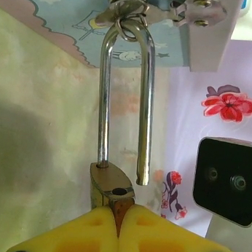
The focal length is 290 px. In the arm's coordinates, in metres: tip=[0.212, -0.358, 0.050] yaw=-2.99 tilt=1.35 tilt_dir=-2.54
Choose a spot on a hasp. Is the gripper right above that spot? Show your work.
Hasp: at (133, 6)
Where the gripper would land: (13, 193)
Error right in the picture: about -0.015 m, after correcting for the viewing angle (in raw pixels, the point is right of the landing spot)
Error up in the picture: about 0.060 m
Picture right, in the arm's axes = (cos(yaw), sin(yaw)) = (cos(-2.99), sin(-2.99)) = (-0.989, -0.151)
Picture up, in the arm's axes = (-sin(yaw), cos(yaw)) = (0.151, -0.989)
Move = error right * picture right + error up * picture up = -0.015 * (-0.989, -0.151) + 0.060 * (0.151, -0.989) = (0.024, -0.057) m
New position = tip + move = (0.212, -0.358) + (0.024, -0.057) = (0.236, -0.415) m
Distance to move = sqrt(0.024^2 + (-0.057)^2) = 0.062 m
Lined up (within 0.02 m)? 0.062 >= 0.02, so no
